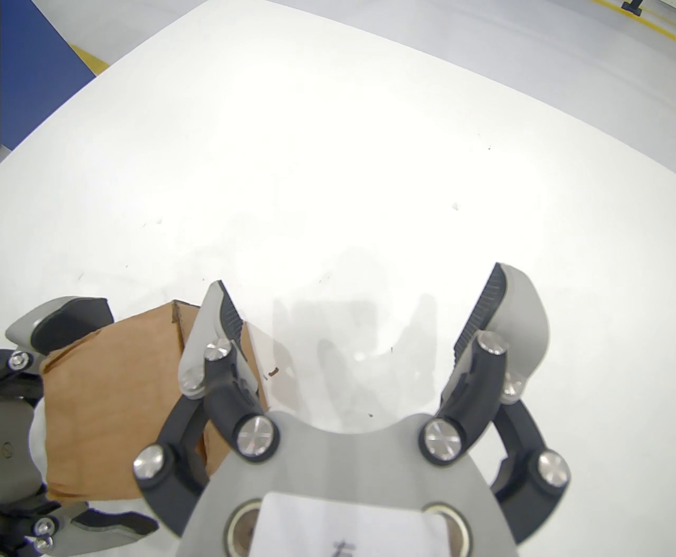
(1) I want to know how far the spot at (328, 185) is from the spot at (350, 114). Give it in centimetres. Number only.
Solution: 9.8
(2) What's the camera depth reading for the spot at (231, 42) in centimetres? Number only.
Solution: 34.3
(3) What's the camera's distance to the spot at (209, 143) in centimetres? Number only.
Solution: 27.3
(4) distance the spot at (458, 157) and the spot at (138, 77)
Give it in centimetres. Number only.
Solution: 43.8
